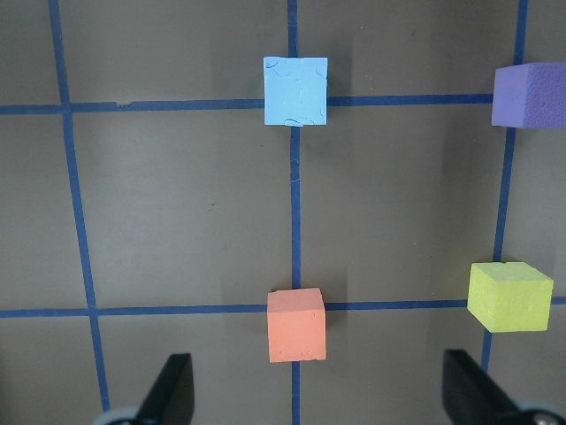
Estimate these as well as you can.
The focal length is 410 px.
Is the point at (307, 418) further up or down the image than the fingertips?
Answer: In the image, the point at (307, 418) appears further down.
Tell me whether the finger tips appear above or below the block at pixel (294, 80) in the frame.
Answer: The finger tips appear below the block at pixel (294, 80) in the frame.
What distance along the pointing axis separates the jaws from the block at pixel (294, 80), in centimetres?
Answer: About 23.8 cm along the axis.
